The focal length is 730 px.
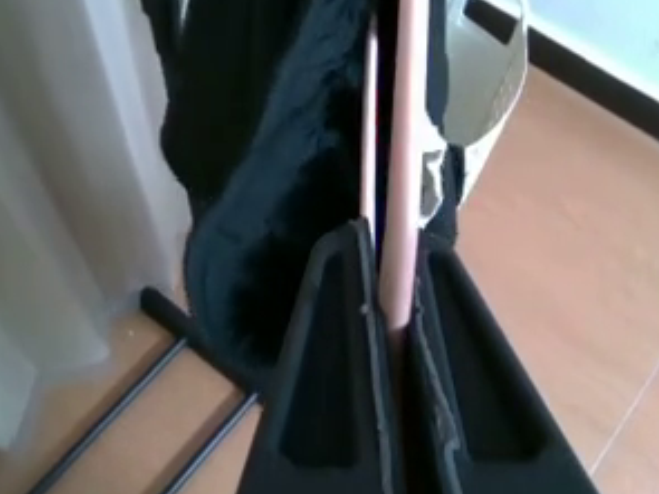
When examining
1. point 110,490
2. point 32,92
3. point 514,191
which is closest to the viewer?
point 32,92

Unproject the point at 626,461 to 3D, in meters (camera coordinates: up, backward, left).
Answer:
(-0.377, -1.259, -0.521)

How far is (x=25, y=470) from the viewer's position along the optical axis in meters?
1.198

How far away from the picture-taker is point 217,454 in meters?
1.233

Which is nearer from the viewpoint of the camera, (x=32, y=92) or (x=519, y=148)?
(x=32, y=92)

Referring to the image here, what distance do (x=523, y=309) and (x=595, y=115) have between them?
0.557 m

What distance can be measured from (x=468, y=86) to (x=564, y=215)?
33.8cm

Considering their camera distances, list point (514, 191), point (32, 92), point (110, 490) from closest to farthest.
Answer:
point (32, 92) < point (110, 490) < point (514, 191)

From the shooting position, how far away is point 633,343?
1.382 metres

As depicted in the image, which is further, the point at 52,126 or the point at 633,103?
the point at 633,103

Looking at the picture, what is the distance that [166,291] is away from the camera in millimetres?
1370

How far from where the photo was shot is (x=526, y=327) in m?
1.384

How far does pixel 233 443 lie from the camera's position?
124.1cm

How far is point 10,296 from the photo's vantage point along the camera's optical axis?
39.85 inches

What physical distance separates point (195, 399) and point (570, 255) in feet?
2.607

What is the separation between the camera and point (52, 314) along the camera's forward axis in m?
1.096

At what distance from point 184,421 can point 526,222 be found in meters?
0.794

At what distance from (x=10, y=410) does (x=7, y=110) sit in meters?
0.542

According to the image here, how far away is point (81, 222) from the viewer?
1094 millimetres

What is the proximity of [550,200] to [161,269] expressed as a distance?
0.818 metres

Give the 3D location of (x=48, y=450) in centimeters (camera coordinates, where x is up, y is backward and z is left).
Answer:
(-34.6, -121.7, 47.9)

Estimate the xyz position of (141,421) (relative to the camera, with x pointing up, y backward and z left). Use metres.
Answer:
(-0.305, -1.256, 0.329)
